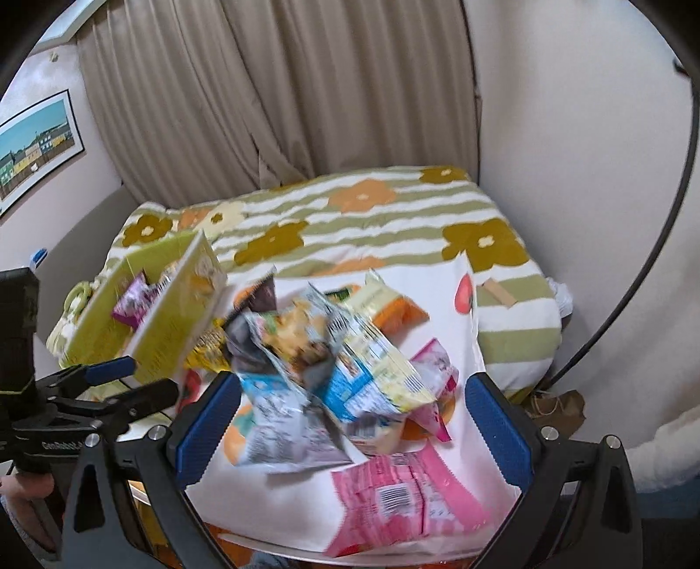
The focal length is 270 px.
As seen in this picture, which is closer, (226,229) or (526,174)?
(526,174)

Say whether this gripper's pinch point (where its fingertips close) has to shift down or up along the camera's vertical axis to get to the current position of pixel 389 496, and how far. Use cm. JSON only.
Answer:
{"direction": "down", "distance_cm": 10.2}

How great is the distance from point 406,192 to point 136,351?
3.285 feet

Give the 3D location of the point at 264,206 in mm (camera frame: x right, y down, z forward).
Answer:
(-394, -421, 1122)

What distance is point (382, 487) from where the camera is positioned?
0.526 ft

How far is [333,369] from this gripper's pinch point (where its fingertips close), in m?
0.12

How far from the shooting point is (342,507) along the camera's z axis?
8.08 inches

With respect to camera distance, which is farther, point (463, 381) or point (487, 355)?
point (487, 355)

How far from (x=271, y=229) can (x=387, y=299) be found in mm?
774

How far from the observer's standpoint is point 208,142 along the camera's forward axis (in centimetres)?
113.5

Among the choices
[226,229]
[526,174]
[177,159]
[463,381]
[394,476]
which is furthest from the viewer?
[177,159]

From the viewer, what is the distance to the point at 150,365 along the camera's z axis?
25.7cm

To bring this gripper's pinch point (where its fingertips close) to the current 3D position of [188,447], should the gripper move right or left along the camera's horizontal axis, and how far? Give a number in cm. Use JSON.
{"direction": "left", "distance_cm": 5.2}

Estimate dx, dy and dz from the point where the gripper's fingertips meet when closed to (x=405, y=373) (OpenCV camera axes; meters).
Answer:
(0.039, 0.018, 0.061)

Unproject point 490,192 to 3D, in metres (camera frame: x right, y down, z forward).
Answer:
(0.669, -0.512, 1.093)

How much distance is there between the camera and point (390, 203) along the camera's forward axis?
0.94 m

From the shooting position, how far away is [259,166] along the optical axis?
48.46 inches

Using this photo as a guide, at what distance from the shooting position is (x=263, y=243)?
2.921 feet

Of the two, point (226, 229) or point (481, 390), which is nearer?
point (481, 390)

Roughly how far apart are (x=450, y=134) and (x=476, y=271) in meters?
0.91

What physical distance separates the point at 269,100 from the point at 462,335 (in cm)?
131.7

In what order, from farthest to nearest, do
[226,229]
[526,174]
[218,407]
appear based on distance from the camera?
[226,229]
[526,174]
[218,407]

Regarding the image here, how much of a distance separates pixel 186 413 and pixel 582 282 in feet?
2.83

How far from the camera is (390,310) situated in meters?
0.31

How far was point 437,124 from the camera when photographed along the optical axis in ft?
3.55

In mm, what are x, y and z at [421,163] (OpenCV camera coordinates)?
(379, -729, 1277)

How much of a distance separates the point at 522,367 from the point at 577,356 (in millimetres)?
143
